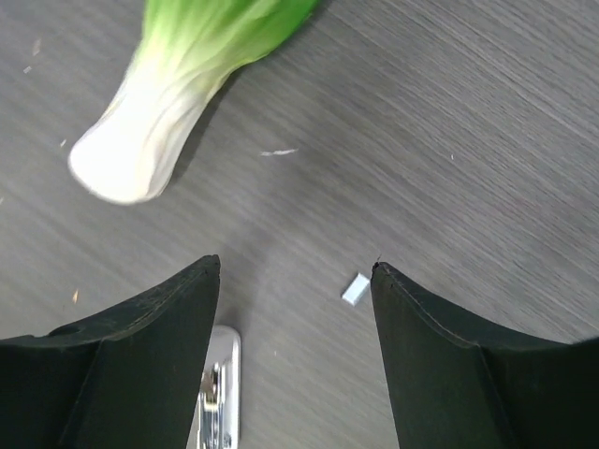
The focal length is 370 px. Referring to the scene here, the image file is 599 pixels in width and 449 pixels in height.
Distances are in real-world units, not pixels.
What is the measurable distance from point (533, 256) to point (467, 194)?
0.199 ft

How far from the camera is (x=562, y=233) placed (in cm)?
23.3

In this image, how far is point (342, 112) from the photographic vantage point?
237mm

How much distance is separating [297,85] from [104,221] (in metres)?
0.172

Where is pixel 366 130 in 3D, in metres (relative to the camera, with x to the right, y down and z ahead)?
(0.042, -0.061, 0.237)

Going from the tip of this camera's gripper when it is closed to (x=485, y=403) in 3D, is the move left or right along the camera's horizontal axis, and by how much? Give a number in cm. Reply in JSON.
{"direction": "right", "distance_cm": 3.3}

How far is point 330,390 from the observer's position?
0.894 feet

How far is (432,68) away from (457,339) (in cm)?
20.2

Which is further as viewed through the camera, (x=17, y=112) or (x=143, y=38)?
(x=17, y=112)

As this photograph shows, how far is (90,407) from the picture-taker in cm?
6.0

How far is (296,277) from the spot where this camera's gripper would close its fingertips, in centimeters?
11.3

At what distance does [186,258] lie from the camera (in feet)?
0.879

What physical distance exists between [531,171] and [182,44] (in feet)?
0.717

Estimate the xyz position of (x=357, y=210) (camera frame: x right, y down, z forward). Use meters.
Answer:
(0.038, -0.009, 0.247)

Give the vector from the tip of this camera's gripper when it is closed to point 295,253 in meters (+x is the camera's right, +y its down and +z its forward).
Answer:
(-0.001, 0.003, 0.108)

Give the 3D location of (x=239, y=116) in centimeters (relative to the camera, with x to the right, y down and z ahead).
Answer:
(-4.1, -7.2, 24.6)

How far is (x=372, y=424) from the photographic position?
0.896ft

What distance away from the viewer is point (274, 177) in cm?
25.0

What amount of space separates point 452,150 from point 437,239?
5.9cm

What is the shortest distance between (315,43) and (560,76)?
14.9 centimetres

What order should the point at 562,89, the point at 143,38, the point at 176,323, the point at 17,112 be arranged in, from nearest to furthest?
1. the point at 176,323
2. the point at 143,38
3. the point at 562,89
4. the point at 17,112

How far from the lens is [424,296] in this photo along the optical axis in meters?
0.103

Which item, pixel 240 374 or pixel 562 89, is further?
pixel 240 374

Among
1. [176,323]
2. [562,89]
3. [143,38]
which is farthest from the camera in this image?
[562,89]

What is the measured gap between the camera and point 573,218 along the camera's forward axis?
0.758 ft

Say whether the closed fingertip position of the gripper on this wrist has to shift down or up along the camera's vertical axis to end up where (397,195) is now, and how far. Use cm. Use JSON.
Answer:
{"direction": "up", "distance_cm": 3.7}

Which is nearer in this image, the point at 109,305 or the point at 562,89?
the point at 562,89
